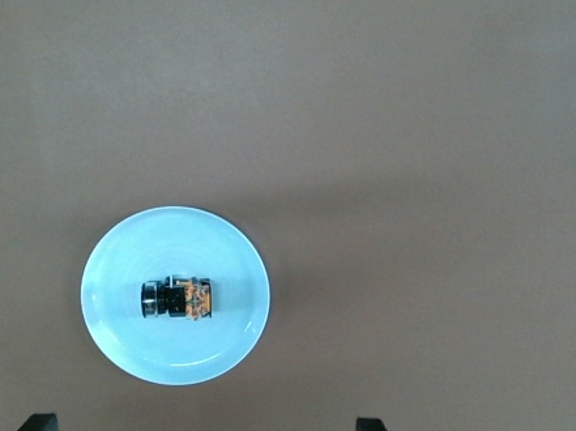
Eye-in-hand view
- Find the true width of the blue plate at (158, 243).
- 18.4 cm.
